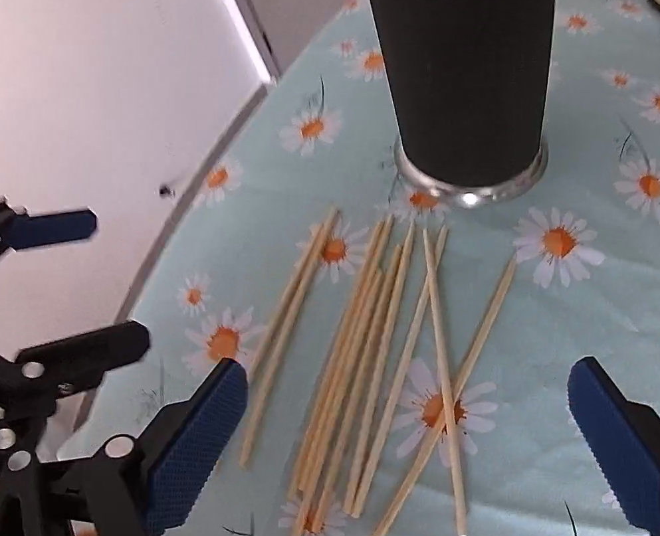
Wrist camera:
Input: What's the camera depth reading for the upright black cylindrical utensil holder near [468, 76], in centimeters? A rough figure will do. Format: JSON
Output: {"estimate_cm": 19}
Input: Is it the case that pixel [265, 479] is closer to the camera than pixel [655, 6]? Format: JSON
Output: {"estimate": true}
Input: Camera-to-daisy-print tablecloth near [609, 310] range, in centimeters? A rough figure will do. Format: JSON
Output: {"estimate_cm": 21}
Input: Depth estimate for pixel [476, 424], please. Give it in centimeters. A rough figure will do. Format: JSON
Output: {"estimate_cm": 21}
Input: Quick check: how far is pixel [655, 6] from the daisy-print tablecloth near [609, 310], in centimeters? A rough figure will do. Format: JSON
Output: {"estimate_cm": 45}
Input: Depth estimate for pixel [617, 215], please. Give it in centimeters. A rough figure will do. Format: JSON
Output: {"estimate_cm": 23}
